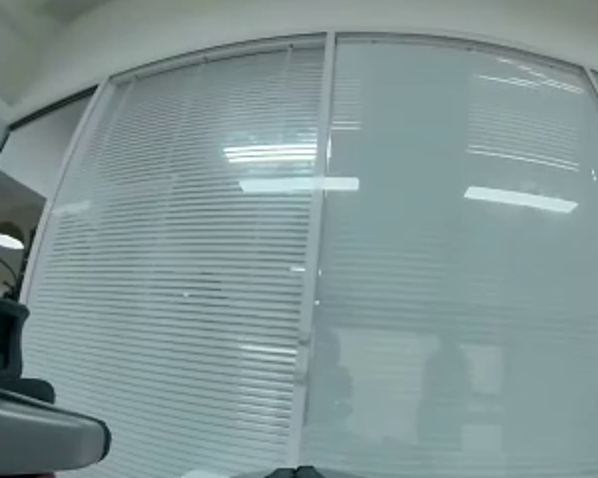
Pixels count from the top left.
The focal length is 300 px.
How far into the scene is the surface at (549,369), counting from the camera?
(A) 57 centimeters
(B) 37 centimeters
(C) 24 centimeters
A
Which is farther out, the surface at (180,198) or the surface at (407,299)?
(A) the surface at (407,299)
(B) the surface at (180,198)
B
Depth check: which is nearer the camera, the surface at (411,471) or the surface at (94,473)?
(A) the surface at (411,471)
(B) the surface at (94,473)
A
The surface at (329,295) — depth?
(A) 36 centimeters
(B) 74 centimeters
B
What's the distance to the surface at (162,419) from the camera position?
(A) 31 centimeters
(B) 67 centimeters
B
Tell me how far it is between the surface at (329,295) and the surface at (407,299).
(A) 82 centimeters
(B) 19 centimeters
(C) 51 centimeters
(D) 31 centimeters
B
